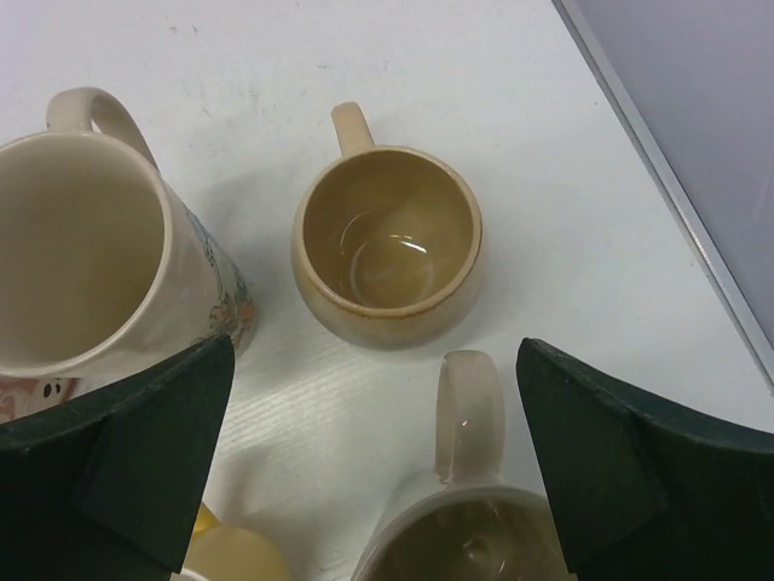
For the beige mug at (x=388, y=230), the width is 91 mm.
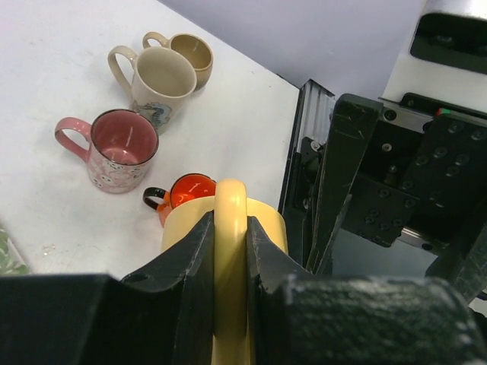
For the cream mug at (x=163, y=85), the width is 126 mm.
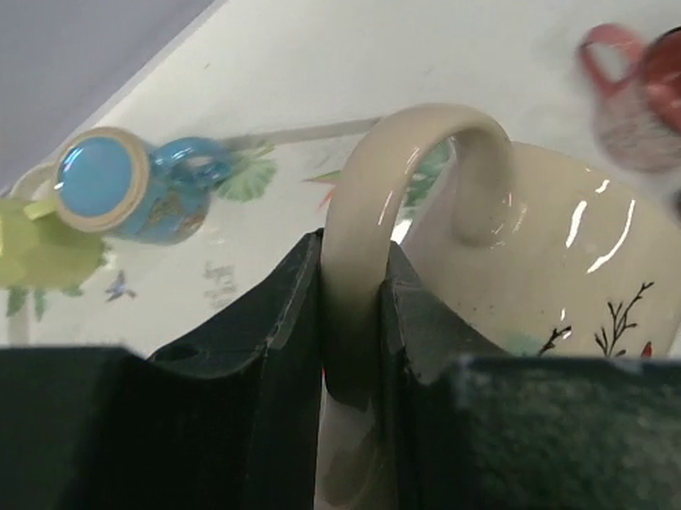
For the blue mug at (x=129, y=188), the width is 81 mm.
